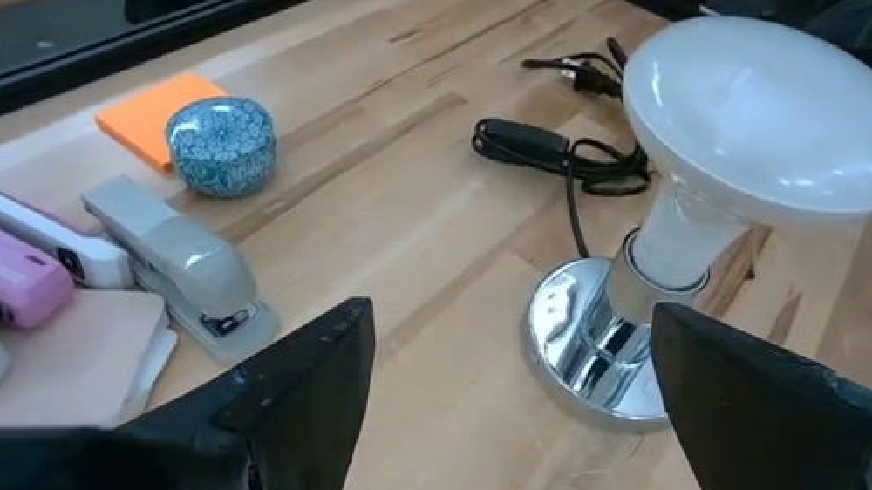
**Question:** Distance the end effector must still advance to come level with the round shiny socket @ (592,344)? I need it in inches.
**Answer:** 6.1 in

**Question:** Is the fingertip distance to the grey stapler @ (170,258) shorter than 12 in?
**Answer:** yes

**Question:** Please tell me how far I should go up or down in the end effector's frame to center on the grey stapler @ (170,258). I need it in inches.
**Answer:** 1.7 in down

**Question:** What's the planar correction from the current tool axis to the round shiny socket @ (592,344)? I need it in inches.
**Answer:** 2.5 in right, 3.9 in down

